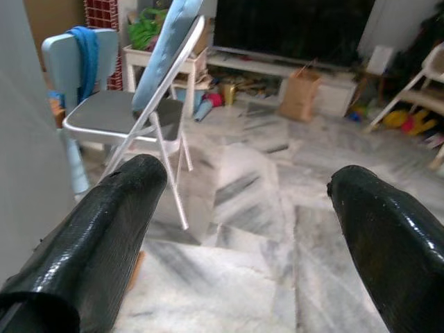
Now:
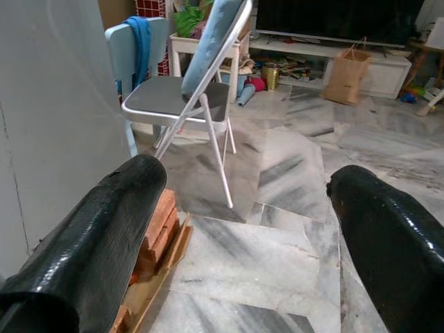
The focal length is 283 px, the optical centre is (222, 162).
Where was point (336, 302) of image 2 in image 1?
[291, 325]
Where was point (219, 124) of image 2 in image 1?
[171, 144]
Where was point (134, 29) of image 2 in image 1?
[79, 40]
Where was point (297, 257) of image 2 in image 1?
[253, 279]
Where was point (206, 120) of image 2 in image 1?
[157, 139]
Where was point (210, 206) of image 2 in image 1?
[163, 228]
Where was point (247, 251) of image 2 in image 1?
[202, 276]
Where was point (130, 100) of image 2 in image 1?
[74, 116]
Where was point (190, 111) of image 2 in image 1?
[140, 130]
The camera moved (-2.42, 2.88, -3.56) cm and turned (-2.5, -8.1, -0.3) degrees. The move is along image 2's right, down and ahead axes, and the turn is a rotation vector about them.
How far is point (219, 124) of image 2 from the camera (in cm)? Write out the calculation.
In image 1: (171, 144)
Lens distortion: small
Without the rotation = (171, 144) rotated by (2.5, 8.1, 0.3) degrees = (212, 132)
Parallax in y = 132 - 124 = 8 px, too small to triangulate
Depth: about 98.5 cm
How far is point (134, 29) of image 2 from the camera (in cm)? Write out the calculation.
In image 1: (79, 40)
Lens distortion: small
Without the rotation = (79, 40) rotated by (2.5, 8.1, 0.3) degrees = (125, 32)
Parallax in x = 125 - 134 = -9 px, too small to triangulate
Depth: about 105.5 cm
